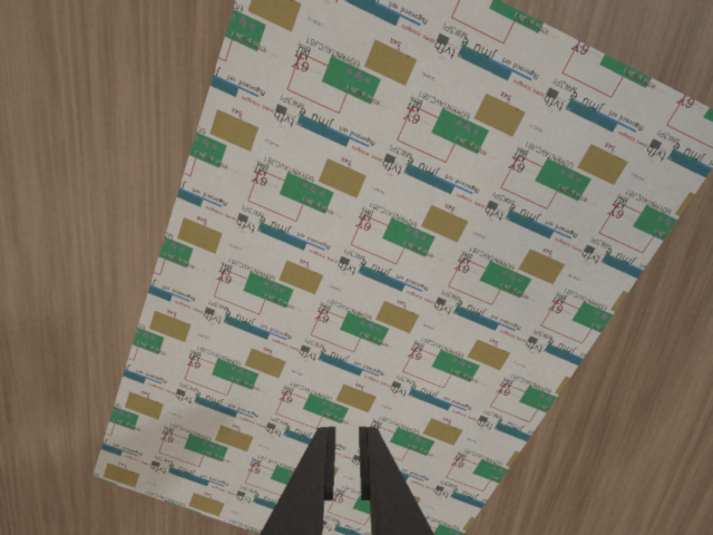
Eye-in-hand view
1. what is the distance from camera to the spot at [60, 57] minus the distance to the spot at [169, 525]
-7.4 cm
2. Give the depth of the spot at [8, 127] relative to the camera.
18.0 cm
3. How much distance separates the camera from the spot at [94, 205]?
18.9 cm
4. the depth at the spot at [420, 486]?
23.3 cm
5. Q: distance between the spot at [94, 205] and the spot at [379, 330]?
14.5 cm
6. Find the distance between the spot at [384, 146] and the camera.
17.9 cm
